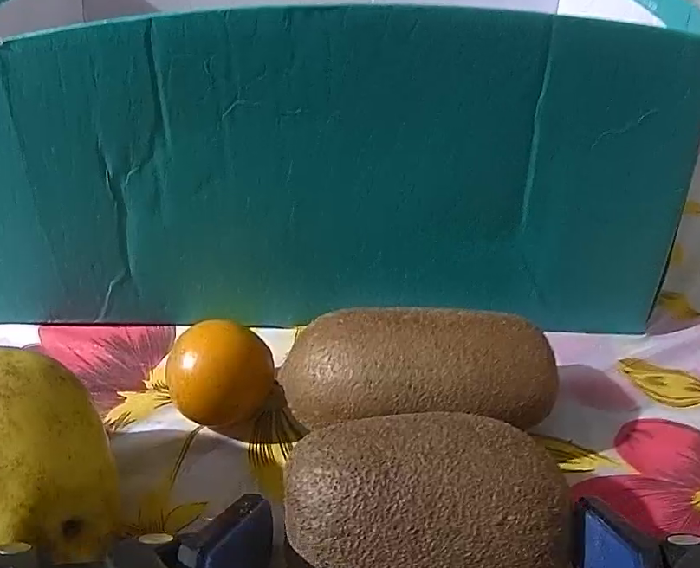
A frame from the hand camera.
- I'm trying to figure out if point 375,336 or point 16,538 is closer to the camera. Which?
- point 16,538
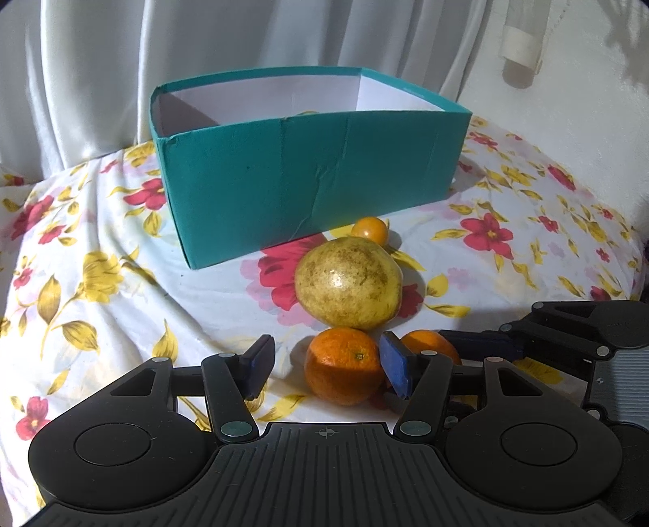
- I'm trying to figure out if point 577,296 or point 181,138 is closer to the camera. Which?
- point 181,138
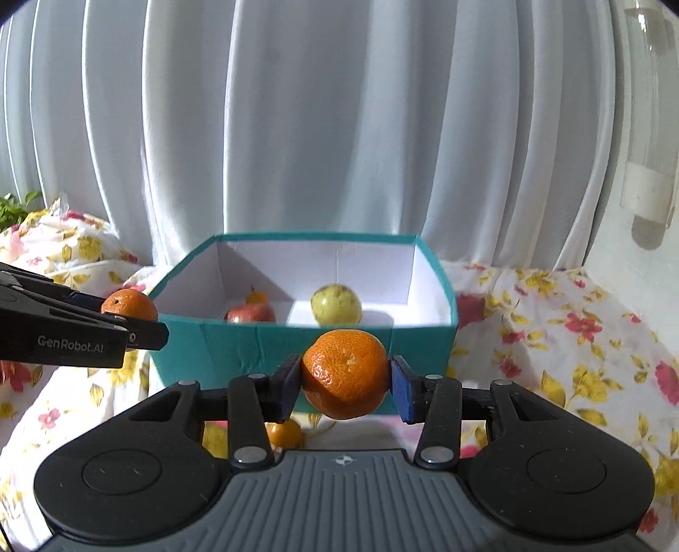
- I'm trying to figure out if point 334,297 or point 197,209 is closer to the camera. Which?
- point 334,297
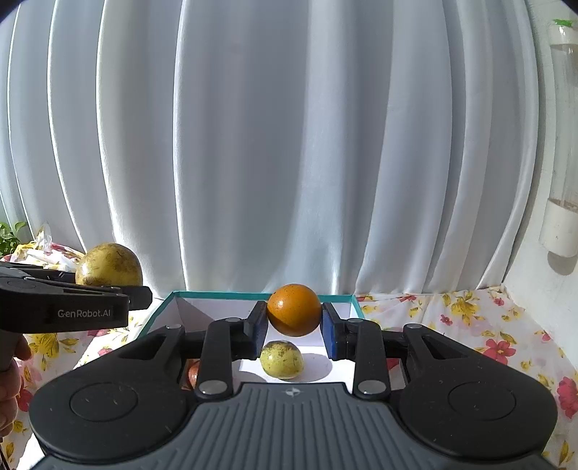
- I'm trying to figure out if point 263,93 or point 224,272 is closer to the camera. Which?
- point 263,93
